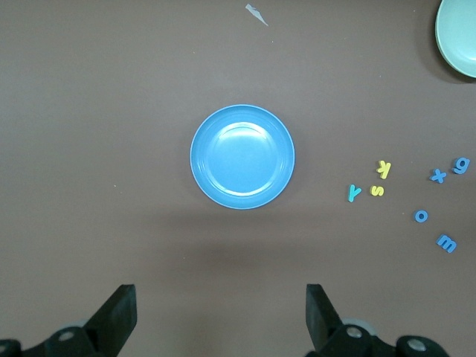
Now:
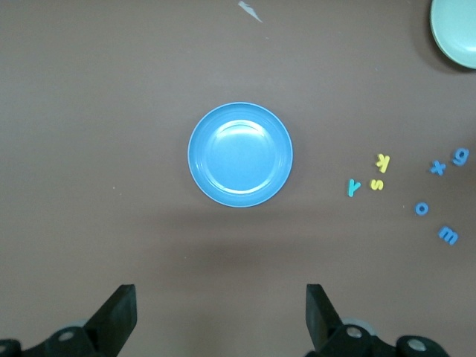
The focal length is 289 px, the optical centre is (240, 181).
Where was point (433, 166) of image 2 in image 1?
[433, 174]
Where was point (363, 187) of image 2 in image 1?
[363, 193]
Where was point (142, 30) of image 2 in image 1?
[148, 29]
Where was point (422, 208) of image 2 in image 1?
[421, 216]
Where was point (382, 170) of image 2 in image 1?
[383, 177]
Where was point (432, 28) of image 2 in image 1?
[437, 36]
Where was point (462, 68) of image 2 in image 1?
[465, 78]
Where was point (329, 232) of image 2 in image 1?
[328, 237]
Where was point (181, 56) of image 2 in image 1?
[186, 57]
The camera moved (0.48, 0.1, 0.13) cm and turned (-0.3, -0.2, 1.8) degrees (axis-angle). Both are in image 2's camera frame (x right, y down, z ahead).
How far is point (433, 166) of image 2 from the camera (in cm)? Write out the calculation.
Same point in image 1: (433, 174)
Lens distortion: small
Without the rotation = (433, 174) rotated by (0.3, 0.2, -1.8) degrees = (434, 166)
Parallax in x = 434 - 433 = 1 px, too small to triangulate
Depth by eye ~ 57.0 cm
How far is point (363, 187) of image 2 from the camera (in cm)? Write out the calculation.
Same point in image 1: (363, 193)
Lens distortion: small
Without the rotation = (363, 193) rotated by (0.3, 0.2, -1.8) degrees = (364, 188)
Parallax in x = 364 - 363 = 1 px, too small to triangulate
Depth by eye ~ 57.6 cm
